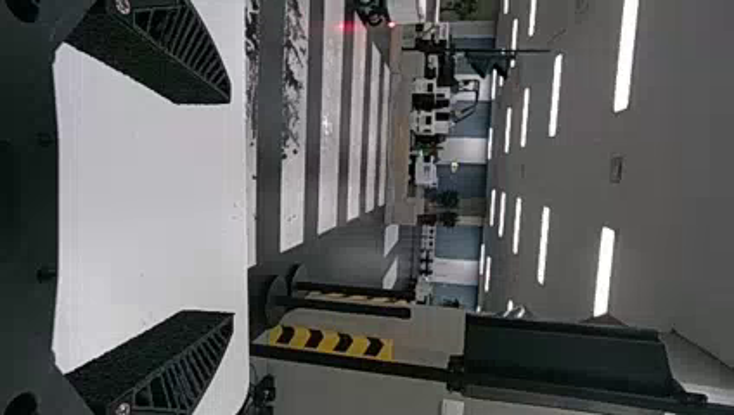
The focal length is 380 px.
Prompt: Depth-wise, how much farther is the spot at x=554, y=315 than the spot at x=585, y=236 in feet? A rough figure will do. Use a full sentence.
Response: The range offset of the spot at x=554, y=315 beyond the spot at x=585, y=236 is 3 feet.

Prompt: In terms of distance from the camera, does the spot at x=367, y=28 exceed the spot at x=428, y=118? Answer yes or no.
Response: no

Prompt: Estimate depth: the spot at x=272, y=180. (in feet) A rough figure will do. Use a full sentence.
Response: The spot at x=272, y=180 appears at a camera distance of 8 feet.

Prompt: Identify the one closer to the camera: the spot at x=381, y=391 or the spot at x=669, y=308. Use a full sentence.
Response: Depth-wise, of the spot at x=381, y=391 and the spot at x=669, y=308, the nearer is the spot at x=381, y=391.

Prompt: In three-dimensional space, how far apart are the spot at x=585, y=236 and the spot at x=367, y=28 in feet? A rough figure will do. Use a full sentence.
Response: The segment joining the spot at x=585, y=236 and the spot at x=367, y=28 has a length of 12 feet.

